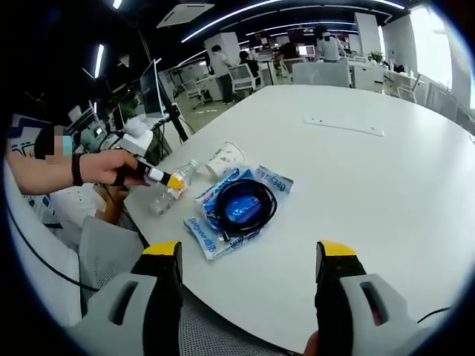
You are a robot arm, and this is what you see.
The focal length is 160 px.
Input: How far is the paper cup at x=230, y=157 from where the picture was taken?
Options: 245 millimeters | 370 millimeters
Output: 370 millimeters
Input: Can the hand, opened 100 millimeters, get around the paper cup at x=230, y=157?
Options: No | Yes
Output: Yes
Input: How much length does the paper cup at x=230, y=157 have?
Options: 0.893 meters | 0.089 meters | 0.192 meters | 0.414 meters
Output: 0.089 meters
